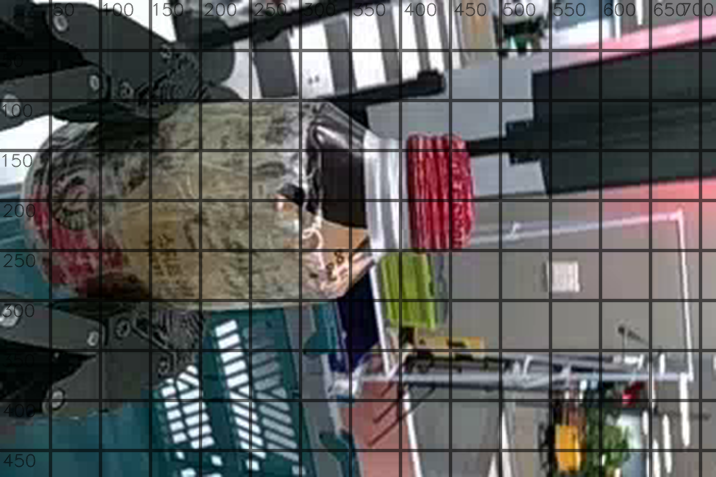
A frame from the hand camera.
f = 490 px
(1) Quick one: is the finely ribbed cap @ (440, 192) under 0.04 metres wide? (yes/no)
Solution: Yes
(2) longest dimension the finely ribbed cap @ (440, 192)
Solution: Approximately 0.037 metres
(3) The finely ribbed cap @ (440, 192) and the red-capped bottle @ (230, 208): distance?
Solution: Approximately 0.062 metres
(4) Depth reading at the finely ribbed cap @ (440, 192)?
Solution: Approximately 0.150 metres
